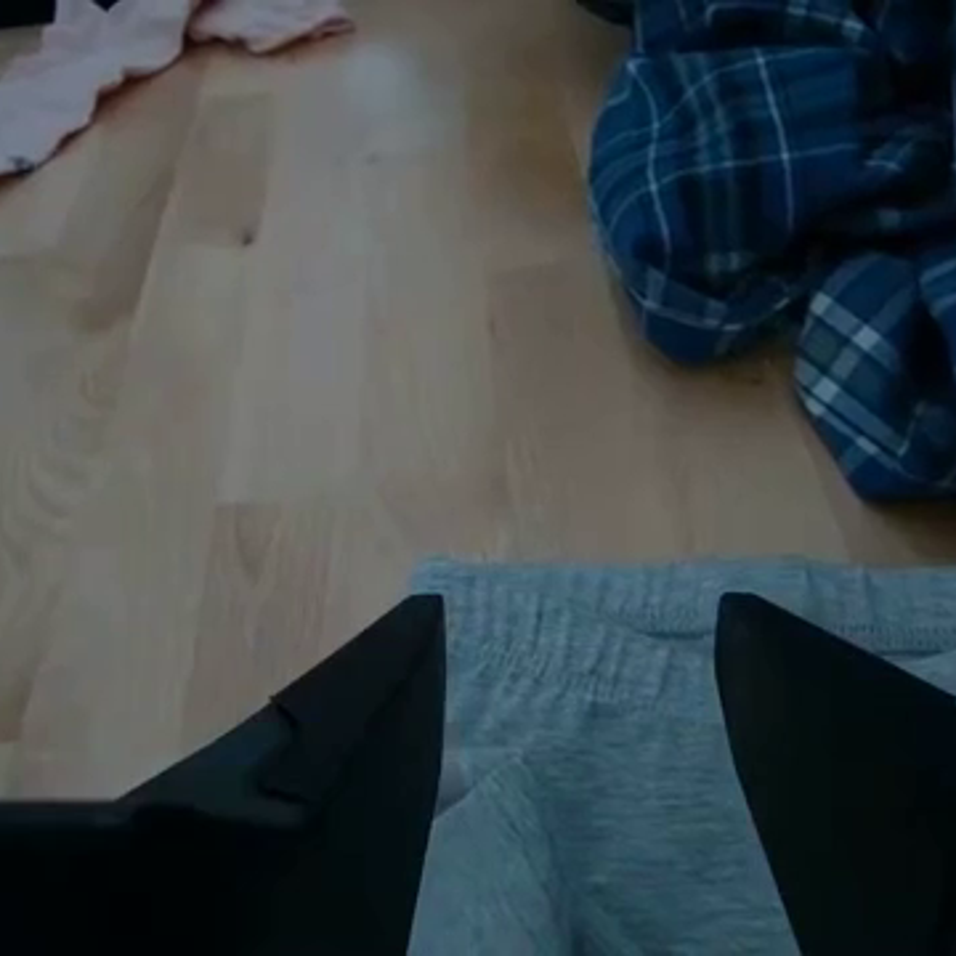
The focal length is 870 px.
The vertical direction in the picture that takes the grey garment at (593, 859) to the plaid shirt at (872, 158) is up.
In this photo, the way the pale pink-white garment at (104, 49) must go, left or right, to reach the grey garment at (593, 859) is right.
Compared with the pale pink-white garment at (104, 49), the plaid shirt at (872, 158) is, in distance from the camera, closer.
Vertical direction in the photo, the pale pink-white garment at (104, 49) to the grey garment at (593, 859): down.
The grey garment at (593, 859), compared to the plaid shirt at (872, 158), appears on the left side in the image.
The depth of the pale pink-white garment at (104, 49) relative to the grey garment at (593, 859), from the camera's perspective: farther.
